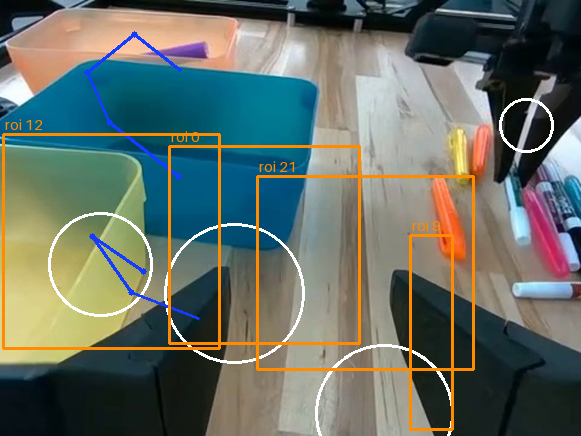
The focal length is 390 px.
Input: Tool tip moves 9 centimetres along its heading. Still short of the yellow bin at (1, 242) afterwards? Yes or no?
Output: yes
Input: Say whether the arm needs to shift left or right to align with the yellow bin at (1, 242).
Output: left
